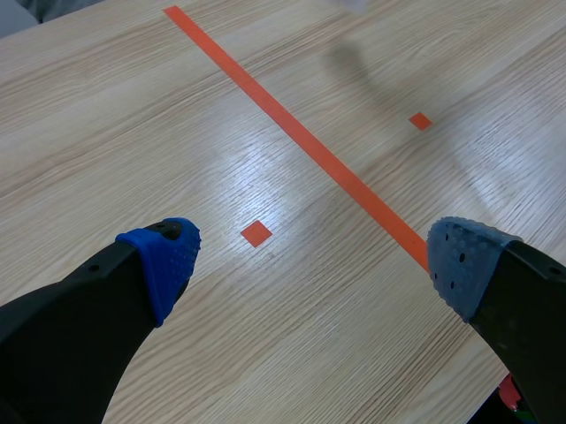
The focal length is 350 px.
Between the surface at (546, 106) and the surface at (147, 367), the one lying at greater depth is the surface at (546, 106).
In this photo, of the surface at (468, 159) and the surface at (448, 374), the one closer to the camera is the surface at (448, 374).
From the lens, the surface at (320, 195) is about thirty-two centimetres away.
